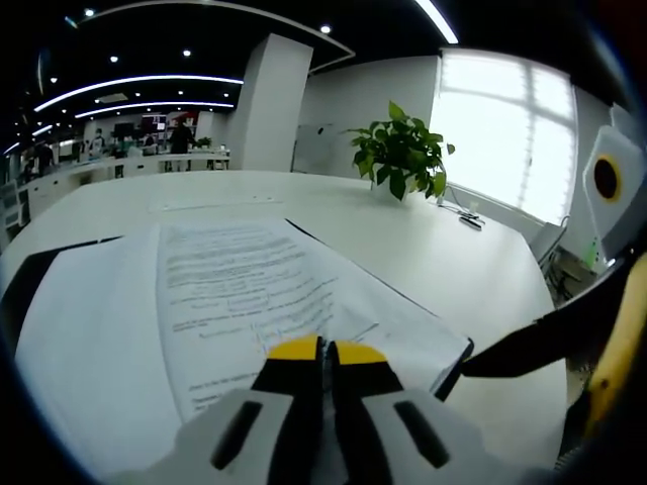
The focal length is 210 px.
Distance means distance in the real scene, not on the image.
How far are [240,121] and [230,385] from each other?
9.975 ft

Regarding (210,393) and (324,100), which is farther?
(324,100)

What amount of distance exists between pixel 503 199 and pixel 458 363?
224.0 centimetres

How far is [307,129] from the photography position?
3.171 metres

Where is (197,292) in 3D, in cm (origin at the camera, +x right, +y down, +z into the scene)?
(-9.3, 3.6, 13.2)

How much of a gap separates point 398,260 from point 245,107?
2.907 m

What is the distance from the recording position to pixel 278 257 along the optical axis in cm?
20.1

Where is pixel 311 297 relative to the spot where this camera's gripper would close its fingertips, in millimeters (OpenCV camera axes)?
(-14, -18, 39)

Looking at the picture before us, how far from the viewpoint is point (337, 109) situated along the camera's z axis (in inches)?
112.05

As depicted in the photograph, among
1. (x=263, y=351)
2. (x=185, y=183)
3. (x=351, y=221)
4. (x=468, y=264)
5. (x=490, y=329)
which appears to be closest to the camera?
(x=263, y=351)

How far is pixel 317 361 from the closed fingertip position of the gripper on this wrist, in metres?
0.037

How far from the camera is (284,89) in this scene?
7.366 ft

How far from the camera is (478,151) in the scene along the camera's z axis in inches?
63.98

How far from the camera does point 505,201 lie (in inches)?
59.53

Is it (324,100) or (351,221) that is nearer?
(351,221)

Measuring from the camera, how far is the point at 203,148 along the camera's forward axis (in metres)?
4.098

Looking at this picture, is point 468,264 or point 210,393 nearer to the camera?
point 210,393

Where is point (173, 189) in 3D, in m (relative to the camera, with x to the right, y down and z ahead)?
(-0.402, -0.140, 0.443)

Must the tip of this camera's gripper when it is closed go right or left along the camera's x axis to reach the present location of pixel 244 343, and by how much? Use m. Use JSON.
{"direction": "left", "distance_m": 0.050}

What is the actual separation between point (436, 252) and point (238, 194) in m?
0.438

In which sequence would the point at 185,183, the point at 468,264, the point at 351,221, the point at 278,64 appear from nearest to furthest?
1. the point at 468,264
2. the point at 351,221
3. the point at 185,183
4. the point at 278,64

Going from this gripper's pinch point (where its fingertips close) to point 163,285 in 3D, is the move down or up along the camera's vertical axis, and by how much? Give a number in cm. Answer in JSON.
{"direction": "up", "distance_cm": 2.5}

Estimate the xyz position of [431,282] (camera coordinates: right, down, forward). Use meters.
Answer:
(0.126, 0.048, 0.231)

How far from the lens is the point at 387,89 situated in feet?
7.295

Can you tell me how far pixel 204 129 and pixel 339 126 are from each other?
4.857m

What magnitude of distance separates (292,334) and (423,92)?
2837mm

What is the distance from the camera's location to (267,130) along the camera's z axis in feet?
7.902
